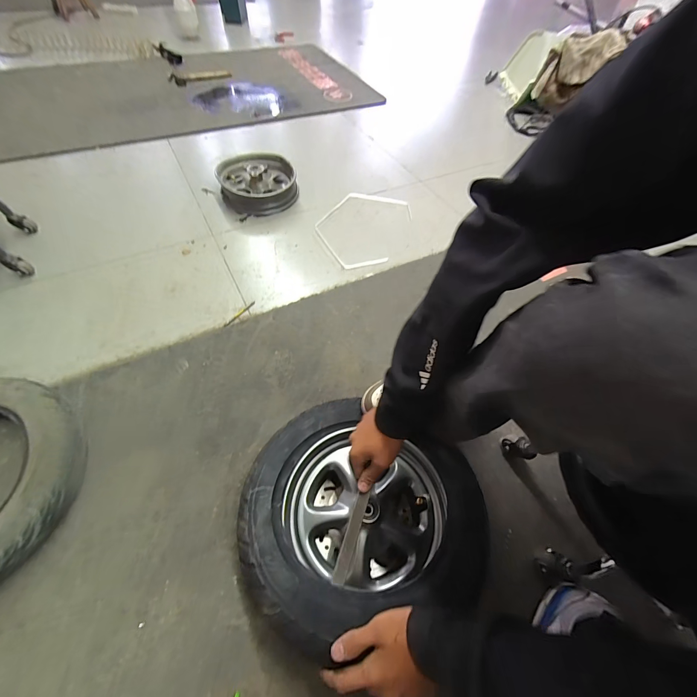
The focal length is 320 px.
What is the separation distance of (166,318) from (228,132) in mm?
1202

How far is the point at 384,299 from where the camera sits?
0.890m

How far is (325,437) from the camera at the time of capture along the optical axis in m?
0.562

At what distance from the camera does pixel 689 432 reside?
0.121 meters

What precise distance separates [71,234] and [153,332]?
58.4cm

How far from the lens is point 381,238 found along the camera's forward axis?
1039mm

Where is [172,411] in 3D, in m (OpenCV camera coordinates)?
(-0.371, 0.132, 0.664)

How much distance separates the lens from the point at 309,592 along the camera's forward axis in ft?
1.332

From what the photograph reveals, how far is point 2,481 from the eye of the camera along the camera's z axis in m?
0.574

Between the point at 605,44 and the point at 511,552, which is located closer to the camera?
the point at 511,552

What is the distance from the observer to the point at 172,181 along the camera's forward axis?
3.957 ft

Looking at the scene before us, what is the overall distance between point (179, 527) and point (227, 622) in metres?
0.168

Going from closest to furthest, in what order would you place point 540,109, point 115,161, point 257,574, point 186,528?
point 257,574 < point 186,528 < point 115,161 < point 540,109

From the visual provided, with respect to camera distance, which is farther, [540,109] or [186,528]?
[540,109]

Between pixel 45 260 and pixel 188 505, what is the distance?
88.4cm

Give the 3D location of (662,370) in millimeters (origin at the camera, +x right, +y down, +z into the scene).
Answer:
(124, 9, 124)

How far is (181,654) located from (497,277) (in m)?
0.648

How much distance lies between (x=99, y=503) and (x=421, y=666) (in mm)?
568

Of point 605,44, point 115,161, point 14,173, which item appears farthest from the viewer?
point 605,44

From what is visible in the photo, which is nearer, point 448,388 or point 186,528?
point 448,388

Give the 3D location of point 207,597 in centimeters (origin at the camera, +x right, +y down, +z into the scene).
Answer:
(-22.1, 39.1, 49.5)

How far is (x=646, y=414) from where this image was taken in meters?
0.130

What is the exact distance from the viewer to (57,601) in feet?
1.600
